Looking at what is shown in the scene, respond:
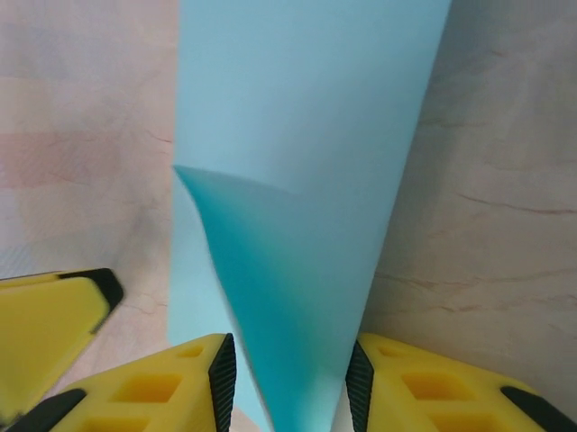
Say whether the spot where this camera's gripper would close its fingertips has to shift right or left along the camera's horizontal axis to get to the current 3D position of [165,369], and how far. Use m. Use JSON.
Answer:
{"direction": "left", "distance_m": 0.025}

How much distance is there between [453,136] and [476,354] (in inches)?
1.91

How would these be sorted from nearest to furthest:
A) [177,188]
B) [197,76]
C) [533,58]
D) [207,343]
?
[533,58] < [207,343] < [197,76] < [177,188]

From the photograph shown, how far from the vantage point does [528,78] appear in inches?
2.43

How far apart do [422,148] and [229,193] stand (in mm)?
60

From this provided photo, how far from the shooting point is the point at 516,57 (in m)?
0.062

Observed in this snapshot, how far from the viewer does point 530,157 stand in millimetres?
64

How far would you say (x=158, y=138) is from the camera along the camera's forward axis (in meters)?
0.137

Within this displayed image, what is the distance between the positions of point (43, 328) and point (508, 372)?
12.2 cm

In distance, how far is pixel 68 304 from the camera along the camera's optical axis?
111mm

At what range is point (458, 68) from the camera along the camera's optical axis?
0.224 ft

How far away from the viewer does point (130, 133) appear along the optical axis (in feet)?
0.491

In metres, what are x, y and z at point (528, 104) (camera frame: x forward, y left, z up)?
(0.062, -0.044, 0.020)

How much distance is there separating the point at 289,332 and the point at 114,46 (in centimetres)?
13.1

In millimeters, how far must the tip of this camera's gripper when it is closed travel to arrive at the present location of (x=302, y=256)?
25

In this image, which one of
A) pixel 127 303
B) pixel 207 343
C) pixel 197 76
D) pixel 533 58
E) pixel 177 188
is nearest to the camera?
pixel 533 58

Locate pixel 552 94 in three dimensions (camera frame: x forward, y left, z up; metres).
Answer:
(0.060, -0.046, 0.021)

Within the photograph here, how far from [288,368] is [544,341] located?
0.068 meters

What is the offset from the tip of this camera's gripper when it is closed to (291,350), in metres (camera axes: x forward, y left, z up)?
(0.014, -0.001, -0.005)

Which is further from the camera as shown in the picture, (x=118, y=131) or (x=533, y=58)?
(x=118, y=131)

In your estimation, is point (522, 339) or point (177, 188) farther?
point (177, 188)

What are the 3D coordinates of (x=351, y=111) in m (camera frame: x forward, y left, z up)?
(0.083, -0.016, 0.025)

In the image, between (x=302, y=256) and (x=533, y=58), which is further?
(x=302, y=256)

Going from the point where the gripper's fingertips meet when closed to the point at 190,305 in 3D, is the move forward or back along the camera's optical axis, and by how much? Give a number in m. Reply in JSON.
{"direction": "forward", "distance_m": 0.055}

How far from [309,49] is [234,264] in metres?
0.068

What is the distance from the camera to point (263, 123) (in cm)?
10.0

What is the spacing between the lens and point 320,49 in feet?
0.277
